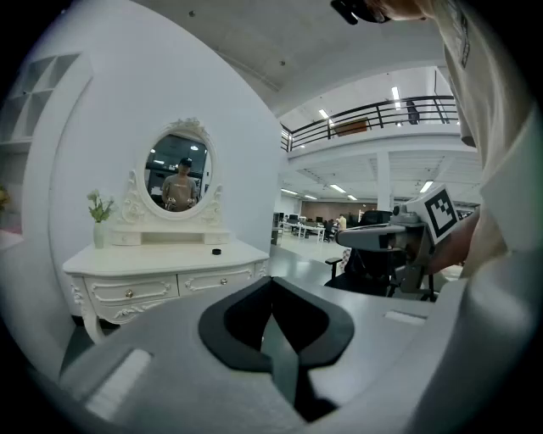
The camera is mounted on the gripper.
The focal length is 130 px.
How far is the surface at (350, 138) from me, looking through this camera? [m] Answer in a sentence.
In this image, the depth of the surface at (350, 138) is roughly 2.369 m.
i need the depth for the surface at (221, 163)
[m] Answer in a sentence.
The picture puts the surface at (221, 163) at a depth of 0.933 m.
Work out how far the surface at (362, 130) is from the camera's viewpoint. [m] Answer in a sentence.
The range from the camera to the surface at (362, 130) is 2.409 m.
